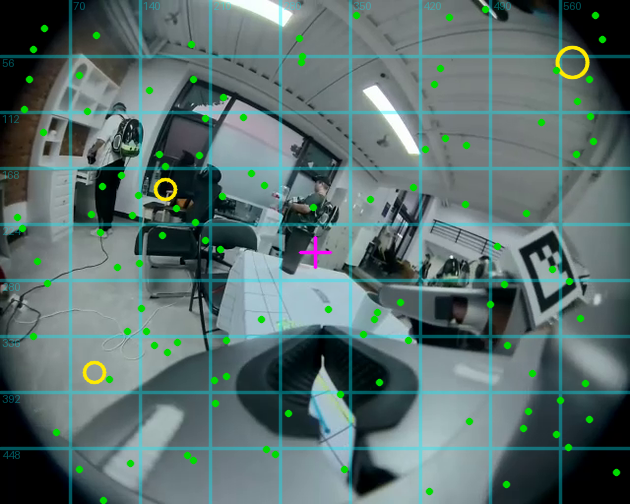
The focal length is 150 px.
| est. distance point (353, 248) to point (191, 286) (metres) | 3.14 |
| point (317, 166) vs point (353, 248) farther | point (353, 248) |
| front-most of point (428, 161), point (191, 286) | point (191, 286) |
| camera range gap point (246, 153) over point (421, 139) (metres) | 0.55 |
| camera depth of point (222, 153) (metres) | 2.01 |
